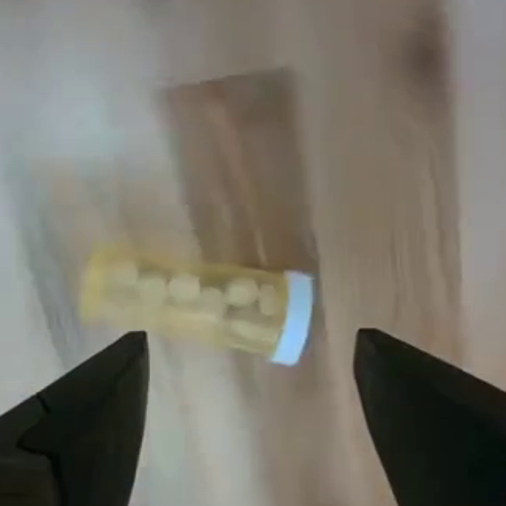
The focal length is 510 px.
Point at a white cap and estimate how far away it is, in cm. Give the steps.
Position in the image: (295, 331)
Endpoints: (287, 363), (301, 274)
Span in pixels = sqrt((301 - 287)**2 + (363 - 274)**2) = 90 px
Actual span ~ 2.9 cm
Distance from the camera = focal length * actual span / span in pixels = 510 * 2.9 / 90 = 16.4 cm
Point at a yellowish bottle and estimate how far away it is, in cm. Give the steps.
Position in the image: (233, 306)
Endpoints: (81, 291), (309, 320)
Span in pixels = sqrt((309 - 81)**2 + (320 - 291)**2) = 230 px
Actual span ~ 7.1 cm
Distance from the camera = focal length * actual span / span in pixels = 510 * 7.1 / 230 = 15.7 cm
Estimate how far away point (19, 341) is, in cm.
16.2
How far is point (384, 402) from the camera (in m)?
0.091
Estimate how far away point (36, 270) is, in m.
0.155
